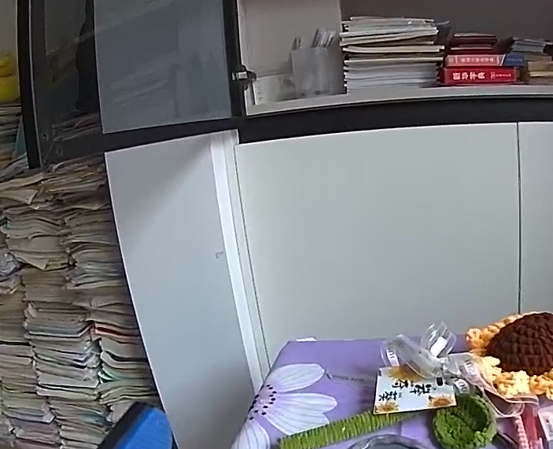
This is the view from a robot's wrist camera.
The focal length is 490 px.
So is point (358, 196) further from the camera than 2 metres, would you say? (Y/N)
N
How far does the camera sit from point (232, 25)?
About 0.868 metres
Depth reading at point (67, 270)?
About 1.119 metres
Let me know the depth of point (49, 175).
About 1.065 metres
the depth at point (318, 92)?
About 0.898 metres
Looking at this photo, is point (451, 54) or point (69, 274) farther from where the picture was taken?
Point (69, 274)
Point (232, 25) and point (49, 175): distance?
About 0.554 metres
